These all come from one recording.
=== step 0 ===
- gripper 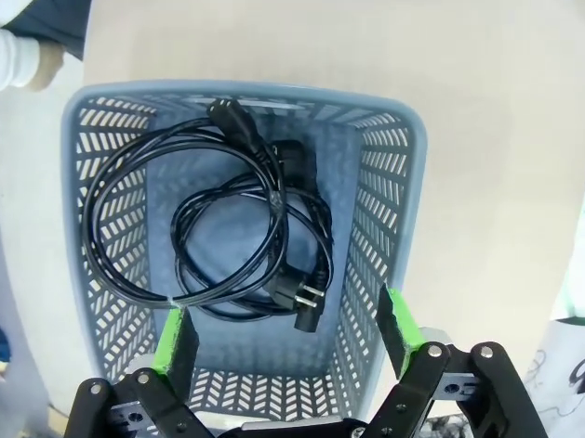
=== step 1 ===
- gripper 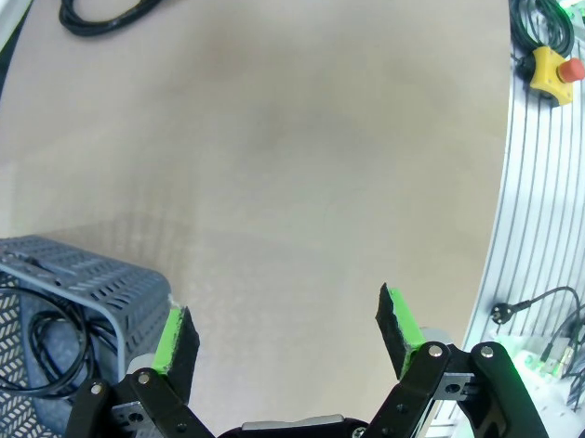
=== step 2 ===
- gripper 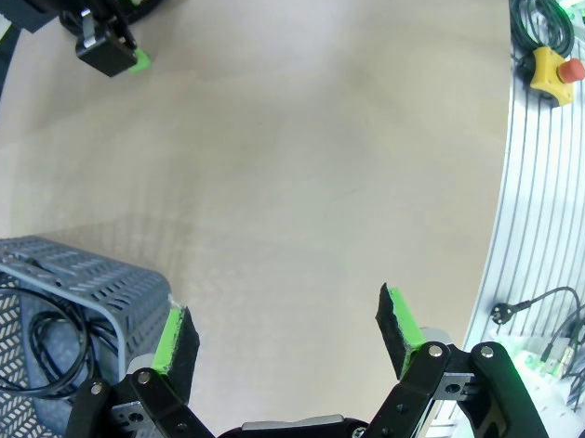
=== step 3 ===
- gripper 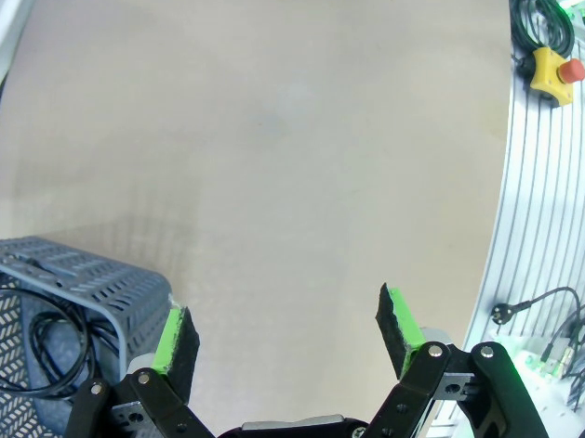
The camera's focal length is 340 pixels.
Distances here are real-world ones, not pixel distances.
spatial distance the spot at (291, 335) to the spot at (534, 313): 45 centimetres
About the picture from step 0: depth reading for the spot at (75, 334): 142 centimetres
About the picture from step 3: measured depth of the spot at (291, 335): 32 centimetres
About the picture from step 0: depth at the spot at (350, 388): 28 centimetres
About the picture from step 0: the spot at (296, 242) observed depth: 33 centimetres
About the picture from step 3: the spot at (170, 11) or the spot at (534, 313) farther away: the spot at (534, 313)
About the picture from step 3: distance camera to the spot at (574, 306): 47 centimetres
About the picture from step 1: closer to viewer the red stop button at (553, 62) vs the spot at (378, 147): the spot at (378, 147)
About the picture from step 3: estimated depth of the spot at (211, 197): 31 centimetres
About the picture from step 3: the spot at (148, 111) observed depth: 30 centimetres
